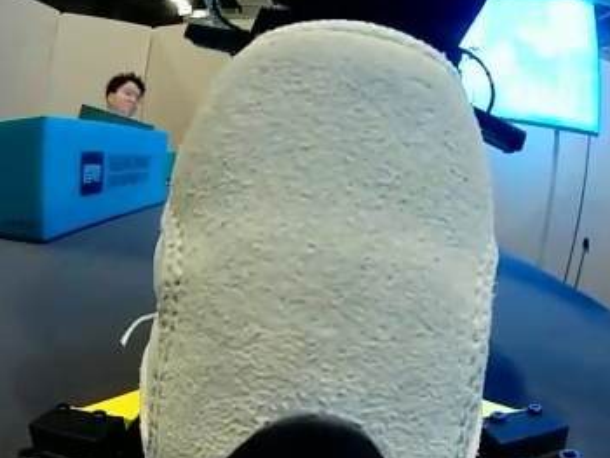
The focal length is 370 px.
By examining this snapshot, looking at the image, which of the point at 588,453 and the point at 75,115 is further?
the point at 75,115

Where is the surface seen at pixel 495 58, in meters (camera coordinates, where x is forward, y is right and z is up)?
(1.405, 0.875, 0.799)

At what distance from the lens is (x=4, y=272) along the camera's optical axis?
241mm

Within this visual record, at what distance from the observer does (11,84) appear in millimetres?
1611

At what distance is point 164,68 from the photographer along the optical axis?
2516mm

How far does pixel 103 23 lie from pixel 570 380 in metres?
3.07

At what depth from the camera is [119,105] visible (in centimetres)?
168.7

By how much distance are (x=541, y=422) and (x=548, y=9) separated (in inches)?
72.96

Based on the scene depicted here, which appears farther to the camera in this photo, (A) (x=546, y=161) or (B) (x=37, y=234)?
(A) (x=546, y=161)

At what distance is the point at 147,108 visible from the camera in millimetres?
2580

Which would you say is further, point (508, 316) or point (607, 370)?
point (508, 316)

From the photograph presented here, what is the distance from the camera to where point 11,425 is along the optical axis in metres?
0.10

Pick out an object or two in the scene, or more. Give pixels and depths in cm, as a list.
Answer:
- shoe (321, 244): 5.1 cm

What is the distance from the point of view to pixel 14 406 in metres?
0.11

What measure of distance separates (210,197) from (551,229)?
2500mm

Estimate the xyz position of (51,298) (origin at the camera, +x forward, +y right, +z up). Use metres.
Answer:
(0.213, -0.180, -0.047)

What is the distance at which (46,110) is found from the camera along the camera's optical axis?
1912 mm

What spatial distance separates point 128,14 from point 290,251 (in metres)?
5.18
